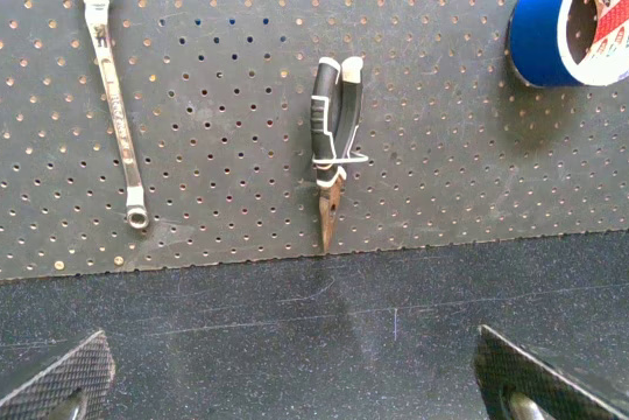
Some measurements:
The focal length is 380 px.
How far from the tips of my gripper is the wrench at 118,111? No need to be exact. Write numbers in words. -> Ten inches
